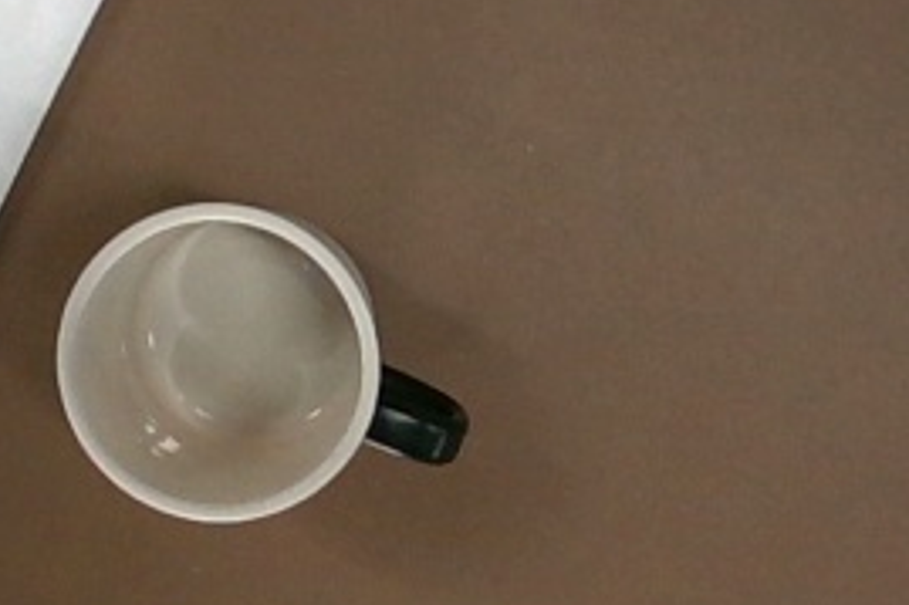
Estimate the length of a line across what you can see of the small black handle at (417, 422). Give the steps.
Physical span ≈ 2.9 cm
Endpoints: (380, 403), (461, 444)
Span in pixels = √((461 - 380)² + (444 - 403)²) = 91 px
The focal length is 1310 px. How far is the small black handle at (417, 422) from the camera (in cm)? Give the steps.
Depth = focal length · physical span / span in pixels = 1310 · 2.9 / 91 = 41.7 cm
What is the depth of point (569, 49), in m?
0.46
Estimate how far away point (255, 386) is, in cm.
47.1
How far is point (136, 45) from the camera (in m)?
0.46
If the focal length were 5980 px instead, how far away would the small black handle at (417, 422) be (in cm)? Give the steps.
Depth = focal length · physical span / span in pixels = 5980 · 2.9 / 91 = 190.6 cm
